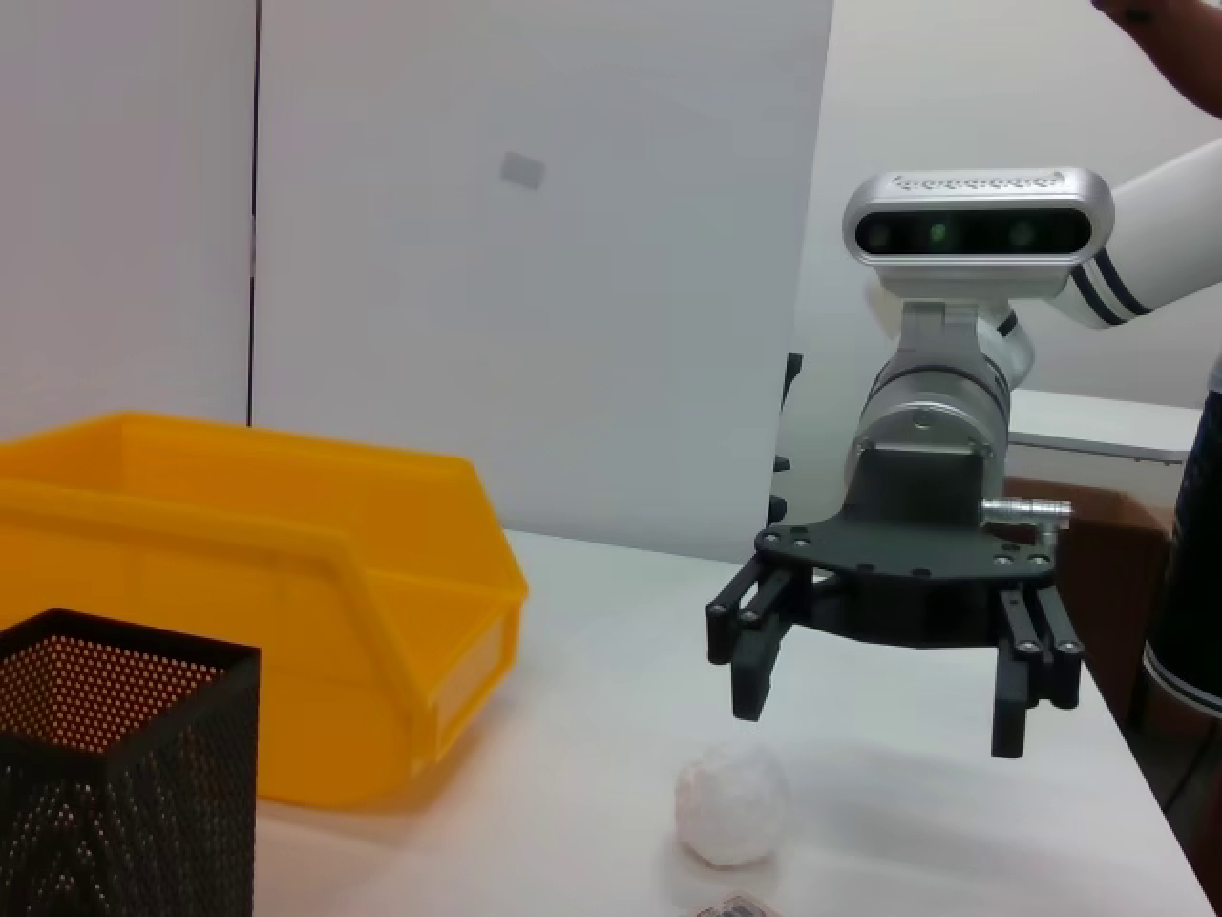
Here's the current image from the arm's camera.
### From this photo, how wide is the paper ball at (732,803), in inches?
1.7

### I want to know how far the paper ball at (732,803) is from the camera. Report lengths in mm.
469

